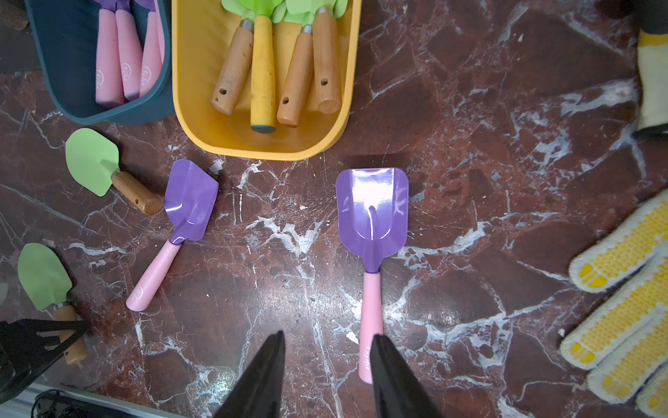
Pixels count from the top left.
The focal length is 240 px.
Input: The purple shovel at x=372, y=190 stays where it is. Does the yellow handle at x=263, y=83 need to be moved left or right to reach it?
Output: right
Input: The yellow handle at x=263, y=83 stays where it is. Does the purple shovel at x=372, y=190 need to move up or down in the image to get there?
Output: up
